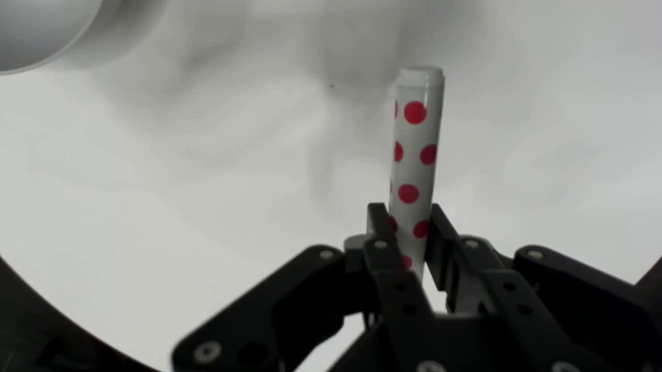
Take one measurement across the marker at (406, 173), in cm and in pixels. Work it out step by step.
Physical span ≈ 1.7 cm
Endpoints: (390, 172), (434, 176)
Span in the image = sqrt((434 - 390)^2 + (176 - 172)^2) = 44 px
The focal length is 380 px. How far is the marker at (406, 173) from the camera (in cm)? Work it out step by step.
Depth = focal length * physical span / span in the image = 380 * 1.7 / 44 = 14.7 cm
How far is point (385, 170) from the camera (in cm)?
29.5
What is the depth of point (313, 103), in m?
0.274
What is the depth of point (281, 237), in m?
0.326
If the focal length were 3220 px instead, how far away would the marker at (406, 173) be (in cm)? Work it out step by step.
Depth = focal length * physical span / span in the image = 3220 * 1.7 / 44 = 124.4 cm
